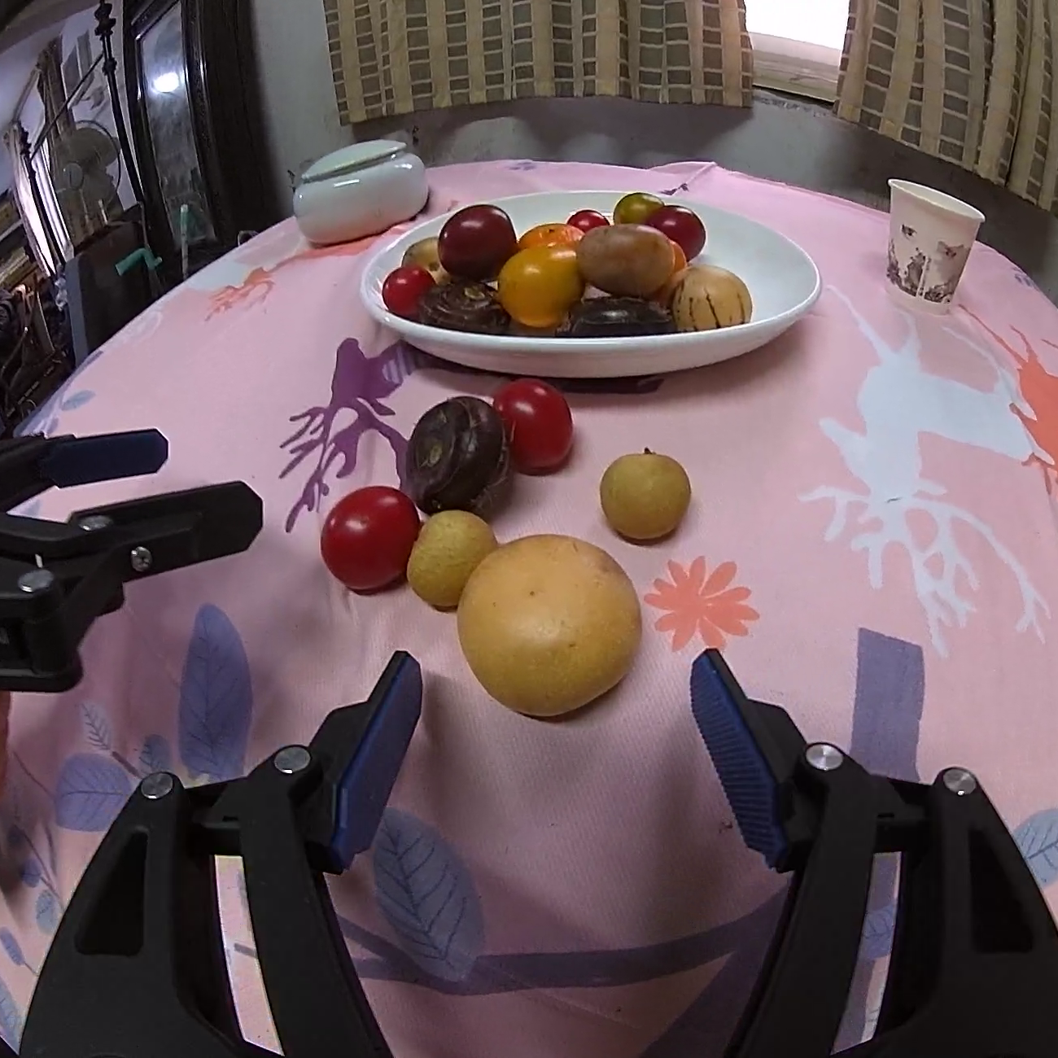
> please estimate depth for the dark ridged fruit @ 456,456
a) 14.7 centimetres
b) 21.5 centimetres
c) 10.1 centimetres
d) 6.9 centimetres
a) 14.7 centimetres
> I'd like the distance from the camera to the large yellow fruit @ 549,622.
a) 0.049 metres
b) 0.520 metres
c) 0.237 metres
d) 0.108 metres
d) 0.108 metres
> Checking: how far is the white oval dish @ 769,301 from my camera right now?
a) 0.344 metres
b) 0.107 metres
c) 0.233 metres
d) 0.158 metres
c) 0.233 metres
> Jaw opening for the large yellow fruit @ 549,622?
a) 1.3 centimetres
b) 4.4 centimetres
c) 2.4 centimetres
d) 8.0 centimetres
b) 4.4 centimetres
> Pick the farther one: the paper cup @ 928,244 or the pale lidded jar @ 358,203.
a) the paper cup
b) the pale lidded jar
b) the pale lidded jar
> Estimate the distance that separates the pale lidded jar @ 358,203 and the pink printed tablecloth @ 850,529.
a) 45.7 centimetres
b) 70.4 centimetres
a) 45.7 centimetres
